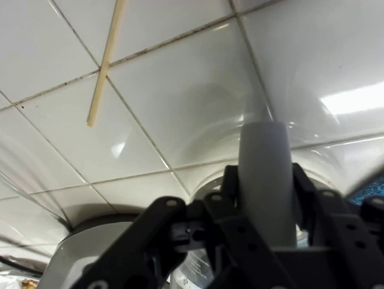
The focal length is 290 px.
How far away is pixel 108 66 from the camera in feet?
0.741

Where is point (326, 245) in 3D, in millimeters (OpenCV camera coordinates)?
(50, 37, 106)

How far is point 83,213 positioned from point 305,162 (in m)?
0.293

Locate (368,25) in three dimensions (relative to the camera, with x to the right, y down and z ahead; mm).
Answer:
(99, -67, 160)

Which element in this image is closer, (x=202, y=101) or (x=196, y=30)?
(x=196, y=30)

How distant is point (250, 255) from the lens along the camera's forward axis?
0.083 m

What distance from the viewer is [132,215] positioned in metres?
0.357

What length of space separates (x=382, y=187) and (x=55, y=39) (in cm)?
26.9

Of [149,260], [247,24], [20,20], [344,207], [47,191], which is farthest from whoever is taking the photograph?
[47,191]

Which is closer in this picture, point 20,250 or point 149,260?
point 149,260

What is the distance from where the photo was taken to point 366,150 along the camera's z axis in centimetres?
21.4

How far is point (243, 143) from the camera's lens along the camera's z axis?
0.553ft

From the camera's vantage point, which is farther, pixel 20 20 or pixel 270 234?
pixel 20 20

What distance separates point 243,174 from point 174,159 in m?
0.125

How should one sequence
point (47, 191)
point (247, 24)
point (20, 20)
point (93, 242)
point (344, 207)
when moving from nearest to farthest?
point (344, 207) < point (247, 24) < point (20, 20) < point (93, 242) < point (47, 191)

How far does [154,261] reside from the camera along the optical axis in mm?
98

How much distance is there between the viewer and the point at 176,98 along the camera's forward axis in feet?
0.752

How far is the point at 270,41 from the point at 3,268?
698 millimetres

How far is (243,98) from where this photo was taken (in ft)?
0.699

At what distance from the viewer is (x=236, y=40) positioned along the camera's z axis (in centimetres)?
18.6

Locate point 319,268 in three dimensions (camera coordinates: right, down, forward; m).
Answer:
(0.038, 0.037, 0.086)

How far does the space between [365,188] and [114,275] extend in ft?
0.725

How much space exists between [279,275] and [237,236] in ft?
0.068
